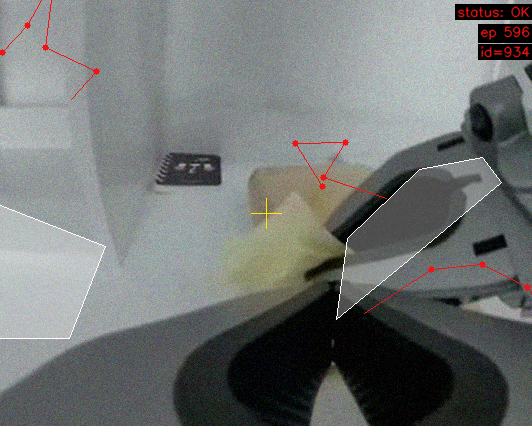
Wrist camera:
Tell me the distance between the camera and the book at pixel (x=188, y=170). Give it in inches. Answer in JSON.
{"result_in": 15}
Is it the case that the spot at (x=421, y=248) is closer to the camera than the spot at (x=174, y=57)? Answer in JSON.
{"result": true}
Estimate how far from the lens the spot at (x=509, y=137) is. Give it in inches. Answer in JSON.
{"result_in": 3}
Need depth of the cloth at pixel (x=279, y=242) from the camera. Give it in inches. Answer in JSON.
{"result_in": 6}
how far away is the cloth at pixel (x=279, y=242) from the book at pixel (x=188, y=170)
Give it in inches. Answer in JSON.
{"result_in": 10}
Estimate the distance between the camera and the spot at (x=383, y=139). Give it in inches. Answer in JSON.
{"result_in": 19}
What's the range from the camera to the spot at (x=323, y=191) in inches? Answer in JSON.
{"result_in": 11}
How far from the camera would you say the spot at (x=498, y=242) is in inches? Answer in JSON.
{"result_in": 3}
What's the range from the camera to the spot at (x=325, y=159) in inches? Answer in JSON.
{"result_in": 18}
